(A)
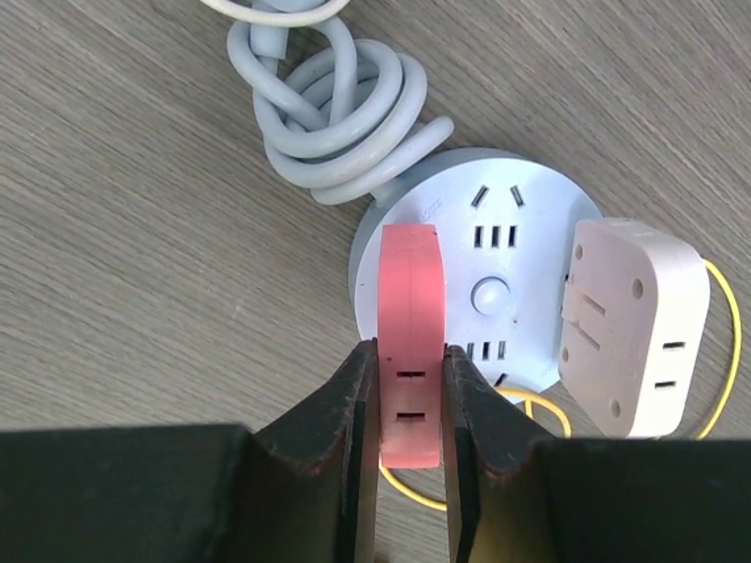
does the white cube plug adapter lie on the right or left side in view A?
right
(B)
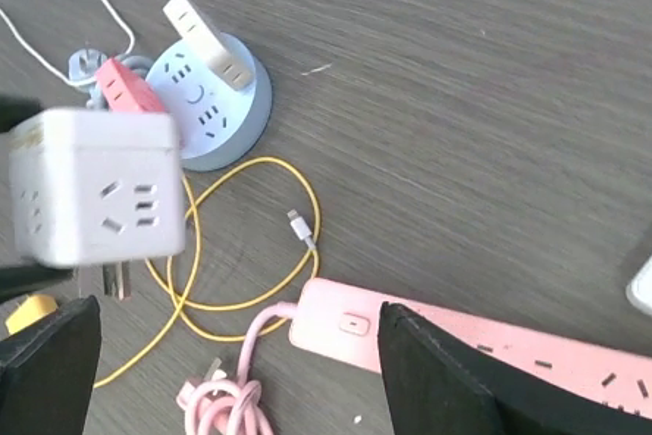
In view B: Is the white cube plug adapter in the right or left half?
left
